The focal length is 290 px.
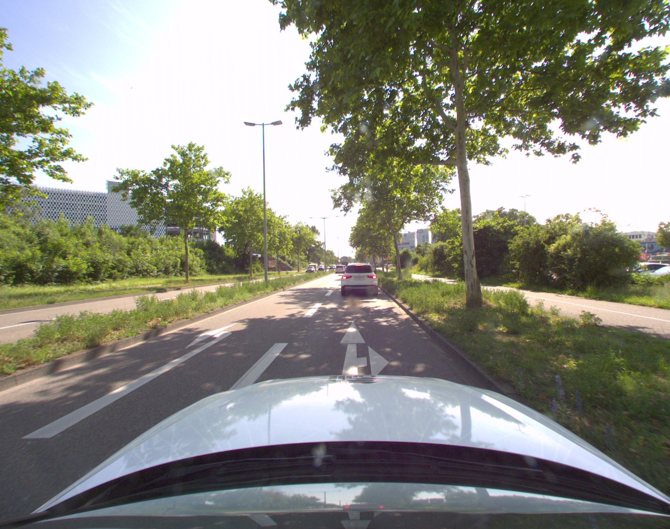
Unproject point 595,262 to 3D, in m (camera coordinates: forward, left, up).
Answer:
(12.25, -11.46, 0.09)

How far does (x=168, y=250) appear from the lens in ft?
145

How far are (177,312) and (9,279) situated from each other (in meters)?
23.8

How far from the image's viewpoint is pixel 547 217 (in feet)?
53.8

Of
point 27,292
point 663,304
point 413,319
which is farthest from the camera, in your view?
point 27,292

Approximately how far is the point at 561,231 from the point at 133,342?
20.1m

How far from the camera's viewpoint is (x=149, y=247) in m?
42.3

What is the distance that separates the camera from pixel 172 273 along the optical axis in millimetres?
40359

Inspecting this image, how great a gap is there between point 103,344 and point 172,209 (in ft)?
63.1

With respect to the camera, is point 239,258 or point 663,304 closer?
point 663,304

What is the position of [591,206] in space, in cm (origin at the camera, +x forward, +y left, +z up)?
(1328, -1223, 272)

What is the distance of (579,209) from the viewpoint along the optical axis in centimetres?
1337

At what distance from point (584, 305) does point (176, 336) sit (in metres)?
12.2

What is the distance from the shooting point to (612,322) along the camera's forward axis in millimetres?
6661

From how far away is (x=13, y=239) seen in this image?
2612 centimetres

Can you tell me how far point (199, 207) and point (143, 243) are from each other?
795 inches

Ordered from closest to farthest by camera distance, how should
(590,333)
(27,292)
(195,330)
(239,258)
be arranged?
(590,333)
(195,330)
(27,292)
(239,258)

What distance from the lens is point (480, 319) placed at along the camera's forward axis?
680cm

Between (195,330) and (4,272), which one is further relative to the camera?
(4,272)

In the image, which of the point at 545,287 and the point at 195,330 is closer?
the point at 195,330

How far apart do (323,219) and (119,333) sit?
47.1 meters

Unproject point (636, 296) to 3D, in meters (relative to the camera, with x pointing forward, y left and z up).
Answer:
(9.75, -10.63, -1.11)

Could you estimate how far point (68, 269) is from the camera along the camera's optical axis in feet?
84.1
